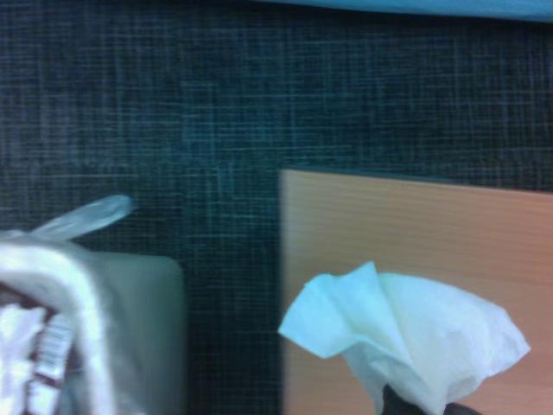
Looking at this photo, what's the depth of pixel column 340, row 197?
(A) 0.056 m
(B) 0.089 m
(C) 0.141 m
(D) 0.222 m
(D)
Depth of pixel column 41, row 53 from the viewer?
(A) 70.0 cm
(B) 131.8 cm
(A)
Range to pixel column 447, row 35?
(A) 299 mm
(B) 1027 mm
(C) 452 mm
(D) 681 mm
(D)
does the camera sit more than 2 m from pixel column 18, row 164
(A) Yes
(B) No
(B)
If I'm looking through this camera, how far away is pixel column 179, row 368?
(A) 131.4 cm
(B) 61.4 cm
(B)
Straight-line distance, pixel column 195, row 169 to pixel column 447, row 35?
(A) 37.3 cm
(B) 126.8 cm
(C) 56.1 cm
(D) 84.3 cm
(A)
